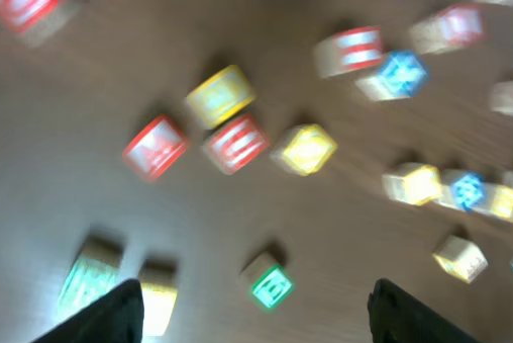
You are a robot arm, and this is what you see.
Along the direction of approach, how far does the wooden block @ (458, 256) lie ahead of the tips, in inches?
approximately 7.8 in

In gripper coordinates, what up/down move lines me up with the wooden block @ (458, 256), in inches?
down by 5.7 in

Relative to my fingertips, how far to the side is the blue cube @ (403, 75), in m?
right by 0.129 m

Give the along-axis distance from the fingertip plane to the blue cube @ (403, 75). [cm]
approximately 22.4 cm

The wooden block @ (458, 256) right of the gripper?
yep

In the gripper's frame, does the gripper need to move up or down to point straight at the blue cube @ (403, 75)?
up

